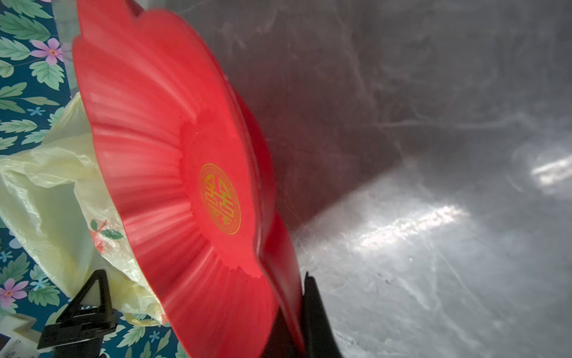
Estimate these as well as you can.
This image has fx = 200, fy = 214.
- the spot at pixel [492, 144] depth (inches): 3.4
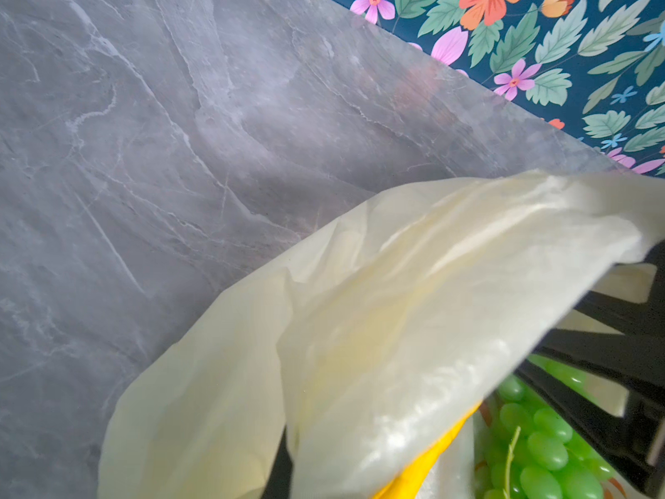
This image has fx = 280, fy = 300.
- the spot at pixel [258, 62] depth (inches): 9.4
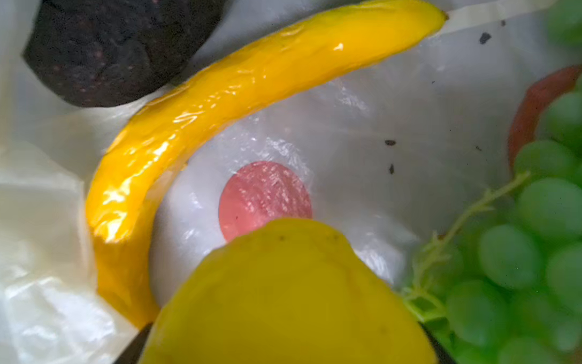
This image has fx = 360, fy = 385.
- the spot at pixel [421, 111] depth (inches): 6.2
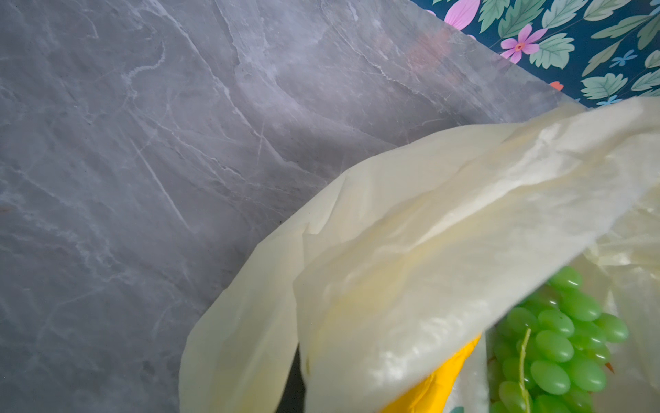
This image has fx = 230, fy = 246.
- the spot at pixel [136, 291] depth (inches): 4.9
